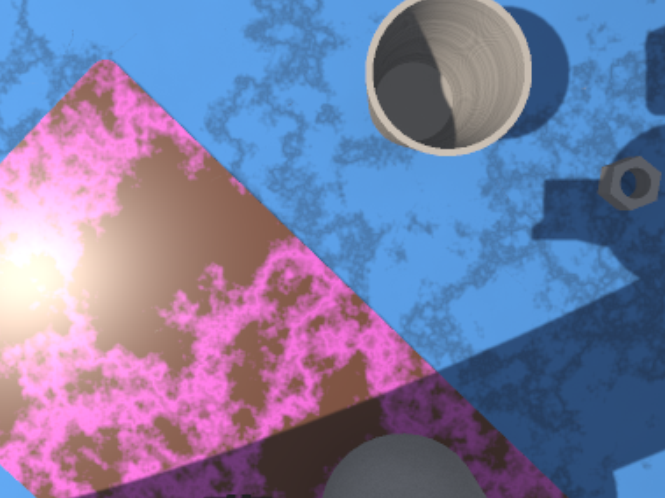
A string stretched from the nut at (x=643, y=186) to the point at (x=243, y=281) would measure 22.6 cm.
Taking depth into account, the cup at (x=448, y=72) and the point at (x=413, y=92) are 2.1 cm apart.
The real-world distance between the point at (x=153, y=241) and the point at (x=416, y=48) is approximately 17.5 cm.
In this image, the depth of the nut at (x=643, y=186) is roughly 32.2 cm.
The estimated depth of the cup at (x=448, y=72) from the camera is 30.6 cm.
